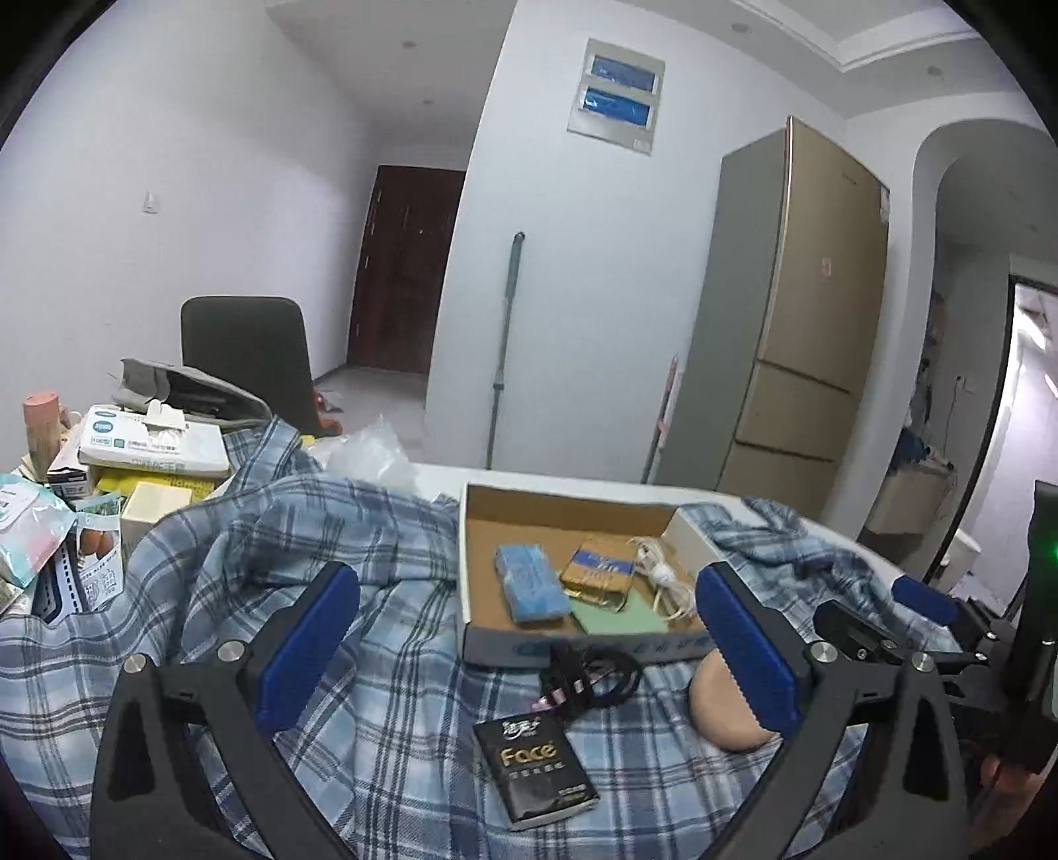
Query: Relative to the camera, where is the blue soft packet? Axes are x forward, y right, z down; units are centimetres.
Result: [27.4, 0.4, 10.5]
